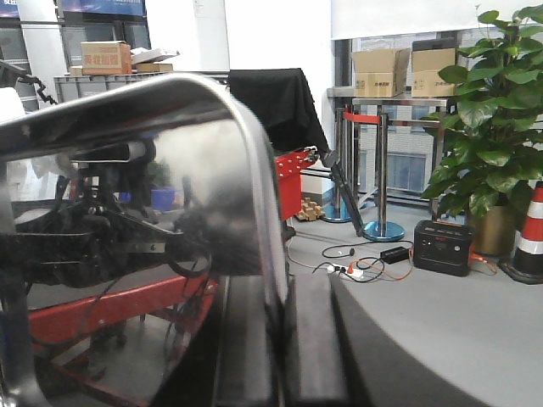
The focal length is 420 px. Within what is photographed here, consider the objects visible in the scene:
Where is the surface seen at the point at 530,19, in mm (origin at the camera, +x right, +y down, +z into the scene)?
(1290, -849, 2089)

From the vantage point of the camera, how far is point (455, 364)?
5.240ft

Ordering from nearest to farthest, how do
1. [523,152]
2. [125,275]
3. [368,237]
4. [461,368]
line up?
[125,275]
[461,368]
[523,152]
[368,237]

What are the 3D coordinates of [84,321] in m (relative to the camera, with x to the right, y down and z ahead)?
(-0.086, 0.061, 0.195)

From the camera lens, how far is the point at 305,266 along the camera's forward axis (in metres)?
2.349

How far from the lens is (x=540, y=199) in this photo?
1991 millimetres

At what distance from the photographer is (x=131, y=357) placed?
185 mm

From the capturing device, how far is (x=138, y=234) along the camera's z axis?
0.177 m

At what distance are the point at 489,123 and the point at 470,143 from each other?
0.130 metres

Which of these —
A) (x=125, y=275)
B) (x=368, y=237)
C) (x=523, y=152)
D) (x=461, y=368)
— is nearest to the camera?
(x=125, y=275)

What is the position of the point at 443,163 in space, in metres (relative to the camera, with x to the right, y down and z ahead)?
(0.920, -0.145, 2.245)

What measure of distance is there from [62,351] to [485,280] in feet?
7.415

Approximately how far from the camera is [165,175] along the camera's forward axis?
0.521ft

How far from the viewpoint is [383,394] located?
6.5 centimetres

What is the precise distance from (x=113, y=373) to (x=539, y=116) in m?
2.224

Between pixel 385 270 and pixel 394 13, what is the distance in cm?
155.6

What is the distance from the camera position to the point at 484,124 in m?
2.043

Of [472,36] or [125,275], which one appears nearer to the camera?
[125,275]

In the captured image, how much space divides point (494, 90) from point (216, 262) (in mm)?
2372

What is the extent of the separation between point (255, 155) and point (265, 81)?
6.228ft

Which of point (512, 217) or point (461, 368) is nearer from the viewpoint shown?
point (461, 368)

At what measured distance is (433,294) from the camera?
202.3 cm

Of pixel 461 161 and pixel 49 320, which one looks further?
pixel 461 161
